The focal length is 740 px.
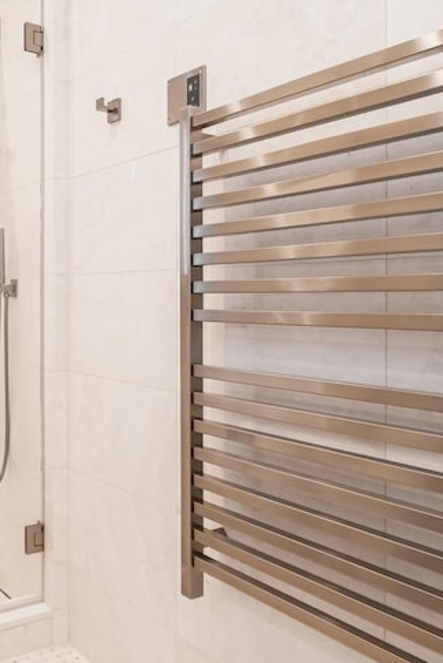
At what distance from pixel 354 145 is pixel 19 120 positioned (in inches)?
49.2

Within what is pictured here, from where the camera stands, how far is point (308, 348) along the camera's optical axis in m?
1.30

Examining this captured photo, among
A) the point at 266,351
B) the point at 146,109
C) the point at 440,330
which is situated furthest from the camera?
the point at 146,109

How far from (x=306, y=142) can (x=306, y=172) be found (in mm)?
52

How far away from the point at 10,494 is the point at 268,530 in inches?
40.6

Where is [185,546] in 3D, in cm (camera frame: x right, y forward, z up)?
(-7, 142, -40)

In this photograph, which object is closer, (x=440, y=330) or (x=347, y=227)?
(x=440, y=330)

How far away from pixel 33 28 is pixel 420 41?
139cm

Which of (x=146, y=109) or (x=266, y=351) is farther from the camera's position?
(x=146, y=109)

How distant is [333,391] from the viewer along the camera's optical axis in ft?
3.73

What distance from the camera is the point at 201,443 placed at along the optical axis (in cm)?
145

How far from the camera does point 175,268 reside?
1611 mm

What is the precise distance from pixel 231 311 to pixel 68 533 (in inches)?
42.7

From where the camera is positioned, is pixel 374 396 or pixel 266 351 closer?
pixel 374 396

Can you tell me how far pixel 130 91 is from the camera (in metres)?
1.74

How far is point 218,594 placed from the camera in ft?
4.99

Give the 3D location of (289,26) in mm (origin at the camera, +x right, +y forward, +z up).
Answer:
(123, 1308, 551)

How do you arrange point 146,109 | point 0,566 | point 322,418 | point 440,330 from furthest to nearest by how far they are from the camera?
point 0,566 > point 146,109 > point 322,418 > point 440,330

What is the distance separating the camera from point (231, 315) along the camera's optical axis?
4.23 ft

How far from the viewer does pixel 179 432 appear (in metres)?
1.61

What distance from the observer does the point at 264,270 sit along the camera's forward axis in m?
1.38

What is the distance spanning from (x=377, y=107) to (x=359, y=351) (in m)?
0.39

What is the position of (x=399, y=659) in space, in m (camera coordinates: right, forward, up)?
(0.24, 1.08, -0.45)
